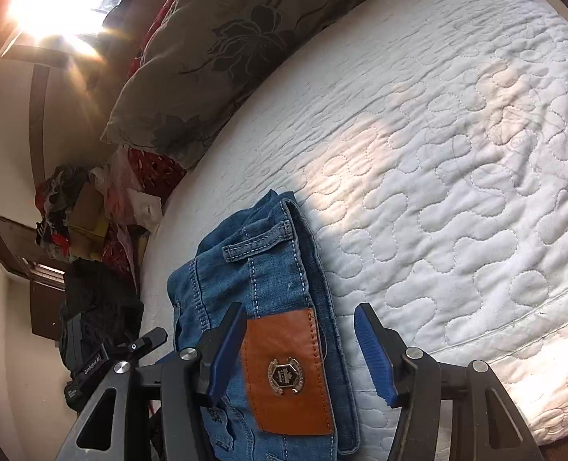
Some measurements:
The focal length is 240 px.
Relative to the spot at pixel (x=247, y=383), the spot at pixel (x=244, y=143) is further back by 7.9 in.
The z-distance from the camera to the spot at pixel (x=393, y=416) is 3.8 in.
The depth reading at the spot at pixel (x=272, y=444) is 4.3 in.
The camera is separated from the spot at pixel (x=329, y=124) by 8.0 in.
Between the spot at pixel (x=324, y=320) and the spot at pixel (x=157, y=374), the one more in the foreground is the spot at pixel (x=157, y=374).
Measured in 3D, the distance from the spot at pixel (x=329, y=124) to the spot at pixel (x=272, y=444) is 10.3 in.
